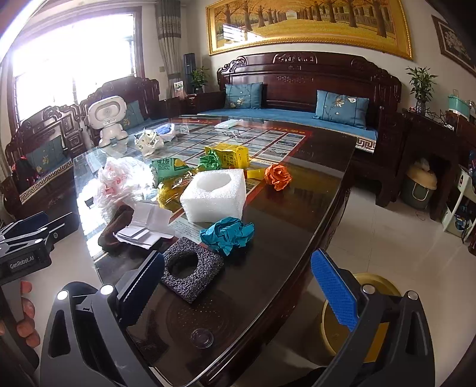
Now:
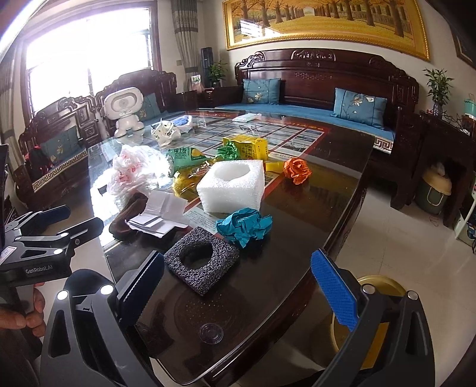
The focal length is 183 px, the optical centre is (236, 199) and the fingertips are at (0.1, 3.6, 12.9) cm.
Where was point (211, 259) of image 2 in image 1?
[197, 268]
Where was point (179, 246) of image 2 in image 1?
[166, 256]
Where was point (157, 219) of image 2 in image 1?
[143, 230]
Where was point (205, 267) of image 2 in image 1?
[191, 276]
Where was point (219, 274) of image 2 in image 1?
[205, 281]
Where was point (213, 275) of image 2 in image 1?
[200, 283]
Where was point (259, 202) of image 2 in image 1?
[241, 211]
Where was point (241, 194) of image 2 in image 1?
[223, 204]
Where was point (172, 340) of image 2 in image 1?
[167, 345]
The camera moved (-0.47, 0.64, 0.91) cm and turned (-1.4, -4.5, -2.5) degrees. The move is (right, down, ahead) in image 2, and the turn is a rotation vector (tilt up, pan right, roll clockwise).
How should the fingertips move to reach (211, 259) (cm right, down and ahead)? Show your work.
Same point in image 1: (197, 268)
Lens distortion: small
Without the rotation = (197, 268) rotated by (1.4, 4.5, 2.5) degrees = (209, 261)
Disparity in x = 209 - 211 = -2 px, too small to triangulate
Estimated depth: about 19.0 cm
Right of the camera: about -2.7 cm
Down from the camera: about 6.4 cm
Offset = (right, down, depth) - fingertips = (-2.7, 6.4, 19.0) - (0.1, 3.6, 12.9) = (-2.8, 2.8, 6.1) cm
Would closing now pinch that exact spot? no
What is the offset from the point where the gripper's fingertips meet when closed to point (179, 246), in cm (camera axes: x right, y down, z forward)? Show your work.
Same point in image 1: (166, 256)
Lens distortion: small
Without the rotation = (166, 256) rotated by (1.4, 4.5, 2.5) degrees = (180, 247)
Disparity in x = 180 - 179 = 1 px, too small to triangulate
Estimated depth: about 20.6 cm
Right of the camera: about -6.9 cm
Down from the camera: about 5.5 cm
Offset = (right, down, depth) - fingertips = (-6.9, 5.5, 20.6) - (0.1, 3.6, 12.9) = (-7.0, 1.9, 7.7) cm
Would closing now pinch that exact spot? no
